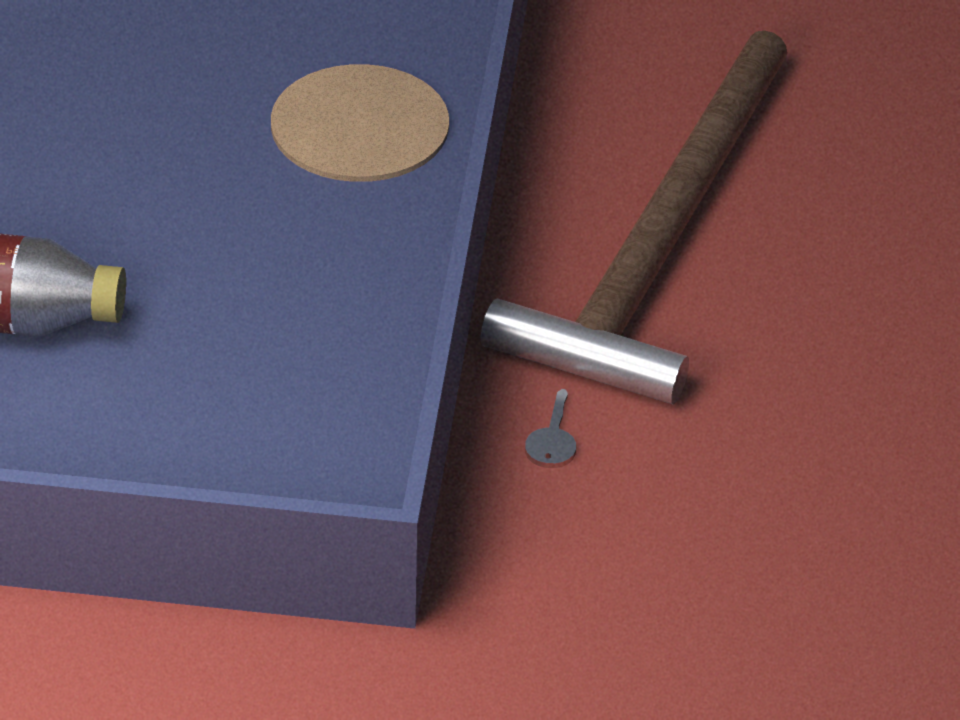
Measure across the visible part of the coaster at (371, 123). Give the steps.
Real size ≈ 10.3 cm
Edge pixels: (271, 123), (448, 123)
Size in pixels = 448 - 271 = 177 px
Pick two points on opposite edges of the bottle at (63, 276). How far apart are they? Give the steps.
Real size ≈ 4.4 cm
Edge pixels: (63, 246), (63, 328)
Size in pixels = 328 - 246 = 82 px
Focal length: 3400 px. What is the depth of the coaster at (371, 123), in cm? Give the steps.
Depth = focal length × real size / size in pixels = 3400 × 10.3 / 177 = 197.9 cm
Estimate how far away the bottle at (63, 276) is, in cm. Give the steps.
Depth = focal length × real size / size in pixels = 3400 × 4.4 / 82 = 182.4 cm
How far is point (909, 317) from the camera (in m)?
1.870
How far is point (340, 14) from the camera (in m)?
2.054
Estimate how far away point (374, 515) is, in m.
1.643
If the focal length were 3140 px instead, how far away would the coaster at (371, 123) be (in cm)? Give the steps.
Depth = focal length × real size / size in pixels = 3140 × 10.3 / 177 = 182.7 cm
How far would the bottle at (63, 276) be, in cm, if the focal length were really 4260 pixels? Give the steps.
Depth = focal length × real size / size in pixels = 4260 × 4.4 / 82 = 228.6 cm
